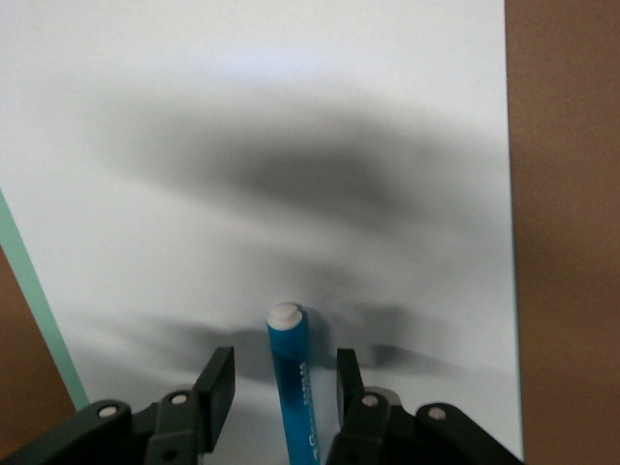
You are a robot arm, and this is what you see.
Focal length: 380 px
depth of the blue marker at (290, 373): 0.158 m
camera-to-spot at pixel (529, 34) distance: 0.132 m
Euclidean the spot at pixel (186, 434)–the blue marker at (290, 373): 0.070 m
